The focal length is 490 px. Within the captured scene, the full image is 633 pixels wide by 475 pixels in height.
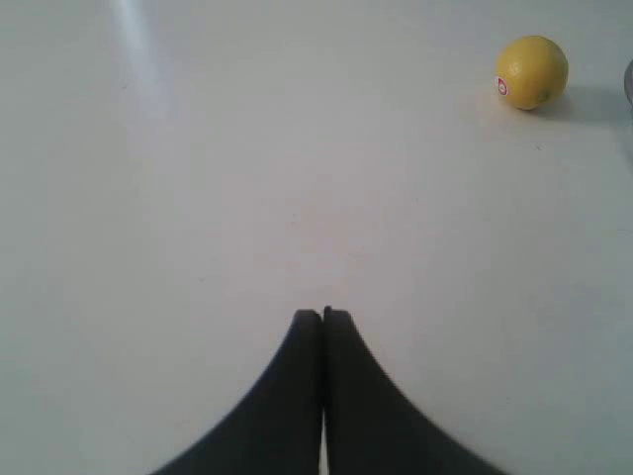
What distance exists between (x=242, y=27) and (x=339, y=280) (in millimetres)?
365

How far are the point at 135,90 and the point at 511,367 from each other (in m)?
0.391

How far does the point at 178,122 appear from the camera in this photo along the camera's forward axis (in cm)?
42.6

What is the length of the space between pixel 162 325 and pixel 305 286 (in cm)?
8.7

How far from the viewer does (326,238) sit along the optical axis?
0.333 meters

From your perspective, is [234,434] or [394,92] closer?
[234,434]

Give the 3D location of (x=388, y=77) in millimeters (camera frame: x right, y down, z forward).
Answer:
(71, -134, 475)

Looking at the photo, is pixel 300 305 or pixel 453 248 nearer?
pixel 300 305

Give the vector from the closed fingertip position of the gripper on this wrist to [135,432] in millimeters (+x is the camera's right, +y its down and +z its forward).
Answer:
(-89, 74, 120)

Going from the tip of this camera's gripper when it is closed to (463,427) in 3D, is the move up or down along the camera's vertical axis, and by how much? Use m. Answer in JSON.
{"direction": "down", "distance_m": 0.073}

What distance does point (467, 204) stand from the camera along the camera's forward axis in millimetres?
355

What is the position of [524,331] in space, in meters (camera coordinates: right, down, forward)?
(0.121, 0.067, 0.284)

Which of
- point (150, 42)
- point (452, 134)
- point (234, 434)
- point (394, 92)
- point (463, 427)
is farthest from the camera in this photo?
point (150, 42)

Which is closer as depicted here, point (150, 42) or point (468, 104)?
point (468, 104)

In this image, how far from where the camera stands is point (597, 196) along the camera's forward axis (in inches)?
14.10

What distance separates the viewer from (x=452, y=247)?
1.073 feet

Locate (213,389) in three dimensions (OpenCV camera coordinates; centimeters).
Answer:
(-5.3, 9.1, 25.6)

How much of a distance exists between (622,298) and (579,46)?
327mm

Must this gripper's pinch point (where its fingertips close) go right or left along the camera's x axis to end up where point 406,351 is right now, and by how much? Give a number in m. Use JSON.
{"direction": "right", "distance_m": 0.050}

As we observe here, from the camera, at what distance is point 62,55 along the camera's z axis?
1.652 feet

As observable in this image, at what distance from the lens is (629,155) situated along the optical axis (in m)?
0.389

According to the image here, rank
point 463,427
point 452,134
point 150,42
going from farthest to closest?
point 150,42, point 452,134, point 463,427

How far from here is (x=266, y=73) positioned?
481 mm

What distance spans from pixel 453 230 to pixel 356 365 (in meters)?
0.265

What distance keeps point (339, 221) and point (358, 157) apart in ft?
0.234

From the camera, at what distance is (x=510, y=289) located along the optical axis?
0.304m

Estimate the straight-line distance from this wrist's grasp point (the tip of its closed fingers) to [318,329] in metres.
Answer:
0.017
